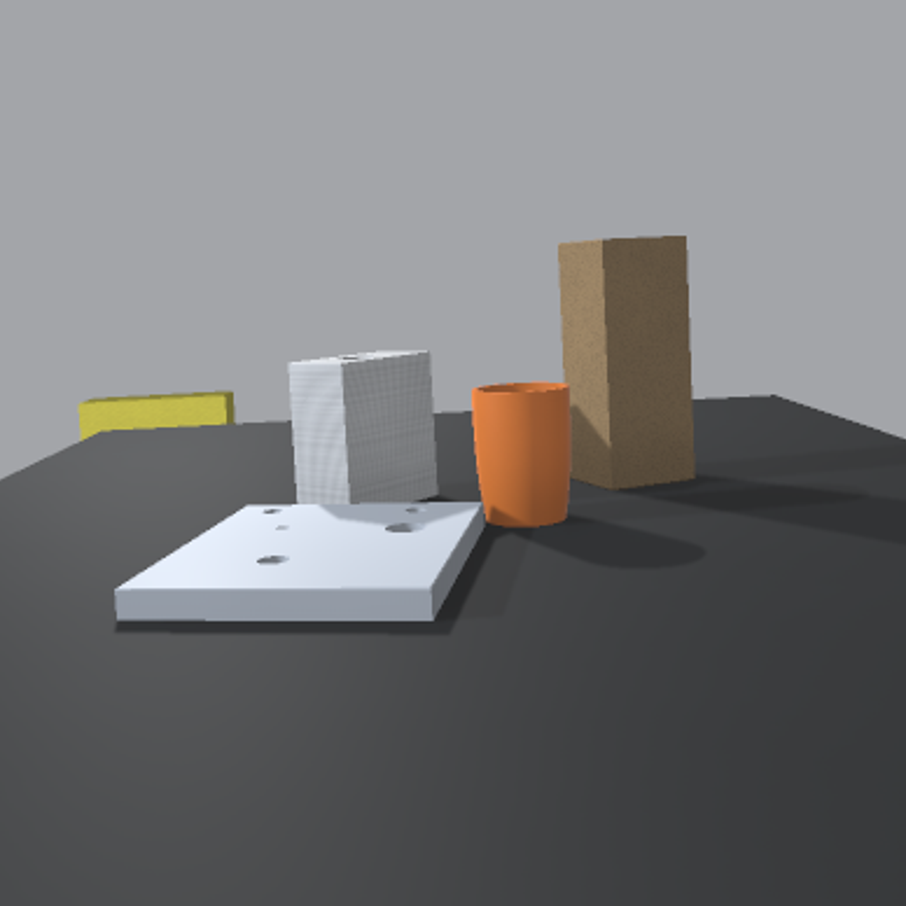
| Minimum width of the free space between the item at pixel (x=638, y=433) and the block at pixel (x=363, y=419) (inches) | 3.0 |
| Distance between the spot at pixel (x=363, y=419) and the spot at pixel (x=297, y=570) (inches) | 6.0 |
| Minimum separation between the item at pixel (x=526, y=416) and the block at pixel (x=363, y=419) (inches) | 2.1 |
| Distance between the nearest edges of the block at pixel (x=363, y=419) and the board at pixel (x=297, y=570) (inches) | 0.7 |
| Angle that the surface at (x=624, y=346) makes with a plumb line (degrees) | 0 |
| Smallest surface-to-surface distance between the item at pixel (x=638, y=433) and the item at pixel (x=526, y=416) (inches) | 2.0 |
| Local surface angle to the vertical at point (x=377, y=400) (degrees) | 0 |
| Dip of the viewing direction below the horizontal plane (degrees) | 9 |
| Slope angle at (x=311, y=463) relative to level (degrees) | 90 |
